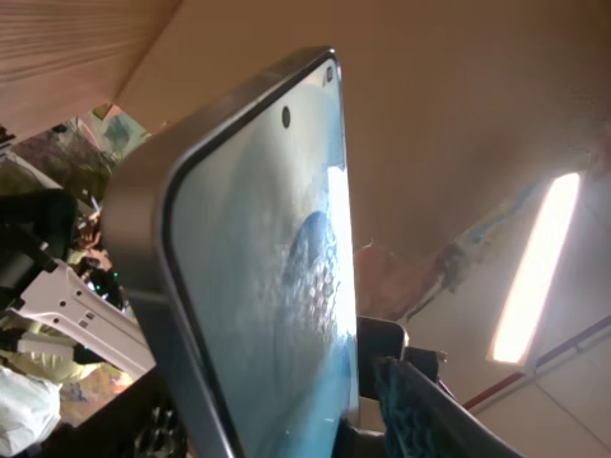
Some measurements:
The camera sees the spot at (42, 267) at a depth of 42 cm.
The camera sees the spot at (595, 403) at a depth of 235 cm.
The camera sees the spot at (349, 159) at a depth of 91 cm.
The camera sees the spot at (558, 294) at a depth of 242 cm.
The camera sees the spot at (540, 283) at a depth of 204 cm.
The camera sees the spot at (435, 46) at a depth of 79 cm.
